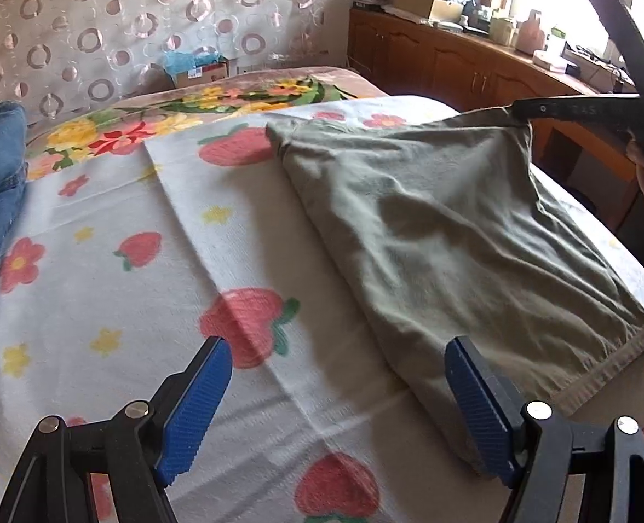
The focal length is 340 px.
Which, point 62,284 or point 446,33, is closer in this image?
point 62,284

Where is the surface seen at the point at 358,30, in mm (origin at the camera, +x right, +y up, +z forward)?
(202, 1391, 1699)

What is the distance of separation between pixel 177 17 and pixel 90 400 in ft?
6.222

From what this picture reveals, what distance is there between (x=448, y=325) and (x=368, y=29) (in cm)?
200.8

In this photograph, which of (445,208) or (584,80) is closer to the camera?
(445,208)

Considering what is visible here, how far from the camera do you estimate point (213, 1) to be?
133.0 cm

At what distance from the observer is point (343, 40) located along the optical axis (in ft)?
5.884

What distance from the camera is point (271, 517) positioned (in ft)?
0.338

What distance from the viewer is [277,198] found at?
235 mm

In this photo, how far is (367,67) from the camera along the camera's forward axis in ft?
5.785

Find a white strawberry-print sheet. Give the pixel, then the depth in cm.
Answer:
[126, 306], 16.7 cm

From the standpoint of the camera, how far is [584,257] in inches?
7.15

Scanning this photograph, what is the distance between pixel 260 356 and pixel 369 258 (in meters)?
0.077

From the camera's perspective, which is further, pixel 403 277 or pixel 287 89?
pixel 287 89

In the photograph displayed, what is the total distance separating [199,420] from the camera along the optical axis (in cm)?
8.2

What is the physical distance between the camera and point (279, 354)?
0.154m

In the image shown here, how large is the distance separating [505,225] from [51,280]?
0.305 metres

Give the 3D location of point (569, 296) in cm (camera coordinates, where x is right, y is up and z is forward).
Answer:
(14.6, -2.1, 16.1)
